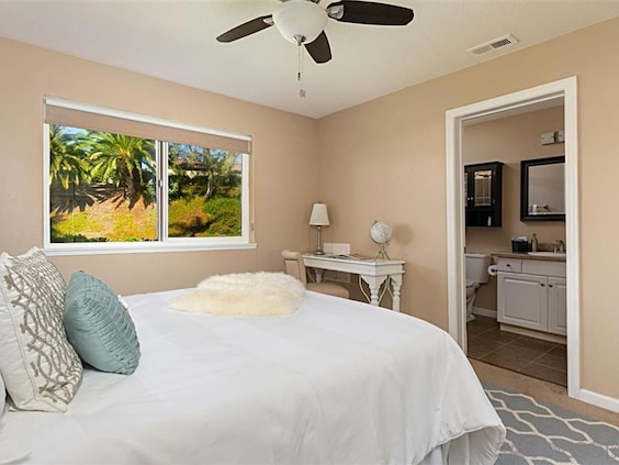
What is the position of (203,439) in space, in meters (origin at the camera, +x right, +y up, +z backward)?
(-0.25, -0.50, -0.87)

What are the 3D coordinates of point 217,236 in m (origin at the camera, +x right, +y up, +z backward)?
(-0.93, -0.05, -3.67)

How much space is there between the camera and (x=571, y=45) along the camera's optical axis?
2406 mm

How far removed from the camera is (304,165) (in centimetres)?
421

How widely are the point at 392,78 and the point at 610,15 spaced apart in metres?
1.46

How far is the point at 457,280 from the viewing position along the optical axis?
304 centimetres

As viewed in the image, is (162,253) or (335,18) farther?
(162,253)

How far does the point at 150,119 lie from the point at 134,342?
2484 millimetres

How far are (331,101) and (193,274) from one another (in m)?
2.21

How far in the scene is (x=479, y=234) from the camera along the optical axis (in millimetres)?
4663

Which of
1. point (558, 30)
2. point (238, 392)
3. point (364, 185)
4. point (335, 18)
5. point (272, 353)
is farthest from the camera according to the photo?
point (364, 185)

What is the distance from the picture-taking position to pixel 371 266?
10.4ft

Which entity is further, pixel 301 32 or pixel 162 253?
pixel 162 253

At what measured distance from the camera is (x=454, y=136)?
9.98ft

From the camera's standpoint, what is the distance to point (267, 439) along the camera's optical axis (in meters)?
0.95

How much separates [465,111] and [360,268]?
157 centimetres

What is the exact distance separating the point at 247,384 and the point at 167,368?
295 millimetres

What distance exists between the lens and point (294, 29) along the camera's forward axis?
1.78 m

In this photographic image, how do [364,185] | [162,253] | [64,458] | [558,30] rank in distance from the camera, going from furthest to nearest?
1. [364,185]
2. [162,253]
3. [558,30]
4. [64,458]

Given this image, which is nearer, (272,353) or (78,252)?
(272,353)

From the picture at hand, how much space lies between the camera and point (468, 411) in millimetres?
1421

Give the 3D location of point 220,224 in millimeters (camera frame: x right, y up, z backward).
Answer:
(-914, 78, -3691)

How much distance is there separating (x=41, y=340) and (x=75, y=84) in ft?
8.22
